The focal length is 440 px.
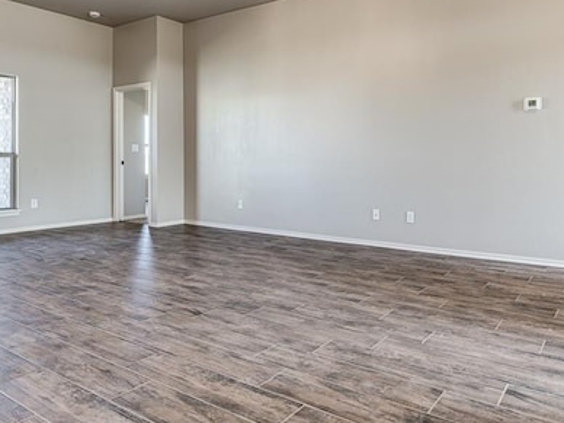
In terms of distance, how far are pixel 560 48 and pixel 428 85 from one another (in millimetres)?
1281

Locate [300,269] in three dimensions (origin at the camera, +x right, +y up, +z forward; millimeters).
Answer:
(187, -520, 4159)

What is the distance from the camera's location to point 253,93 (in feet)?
19.8

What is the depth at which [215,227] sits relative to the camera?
6.67m

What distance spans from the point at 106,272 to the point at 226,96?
3143mm

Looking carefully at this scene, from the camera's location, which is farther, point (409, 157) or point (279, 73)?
point (279, 73)

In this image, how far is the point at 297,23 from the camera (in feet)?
17.9

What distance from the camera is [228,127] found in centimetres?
639

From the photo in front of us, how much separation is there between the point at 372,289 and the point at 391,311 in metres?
0.50

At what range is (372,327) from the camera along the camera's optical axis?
8.89ft

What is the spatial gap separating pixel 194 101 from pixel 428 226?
406 cm

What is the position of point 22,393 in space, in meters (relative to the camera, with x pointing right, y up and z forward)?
(-1.10, -0.77, 2.17)

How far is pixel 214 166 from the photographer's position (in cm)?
665

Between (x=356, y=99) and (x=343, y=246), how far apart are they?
67.5 inches

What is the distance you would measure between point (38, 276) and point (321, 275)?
242 centimetres

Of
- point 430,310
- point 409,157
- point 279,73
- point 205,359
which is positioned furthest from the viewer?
point 279,73

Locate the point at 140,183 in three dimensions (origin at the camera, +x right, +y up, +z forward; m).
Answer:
(-2.35, 0.50, 7.87)

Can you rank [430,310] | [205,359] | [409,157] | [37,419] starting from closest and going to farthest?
[37,419] → [205,359] → [430,310] → [409,157]

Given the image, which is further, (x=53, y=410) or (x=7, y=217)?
(x=7, y=217)

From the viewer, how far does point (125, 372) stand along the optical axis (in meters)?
2.30

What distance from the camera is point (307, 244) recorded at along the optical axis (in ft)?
17.3

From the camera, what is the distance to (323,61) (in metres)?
5.26

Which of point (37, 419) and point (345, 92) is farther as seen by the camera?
point (345, 92)
